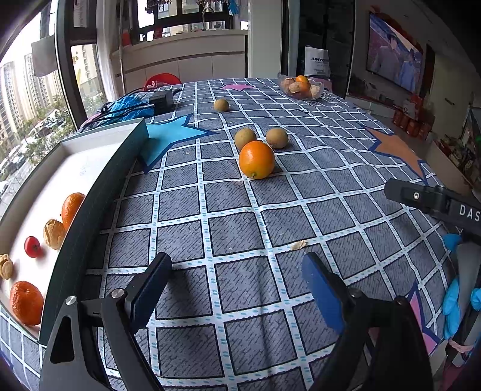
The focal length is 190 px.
**From this photo, how wide is the kiwi located at [276, 137] in cm? Number only.**
2.7

